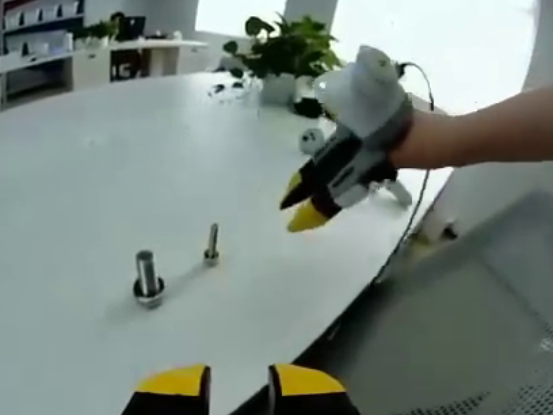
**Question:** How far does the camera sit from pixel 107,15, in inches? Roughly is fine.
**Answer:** roughly 146 in

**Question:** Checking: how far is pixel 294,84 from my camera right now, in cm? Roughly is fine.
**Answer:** roughly 104 cm

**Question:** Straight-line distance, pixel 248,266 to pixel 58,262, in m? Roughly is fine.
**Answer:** roughly 0.25 m

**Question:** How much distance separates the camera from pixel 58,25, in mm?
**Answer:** roughly 3141 mm

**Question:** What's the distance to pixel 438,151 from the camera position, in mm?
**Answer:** roughly 241 mm

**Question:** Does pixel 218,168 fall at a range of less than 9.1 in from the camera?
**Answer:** no

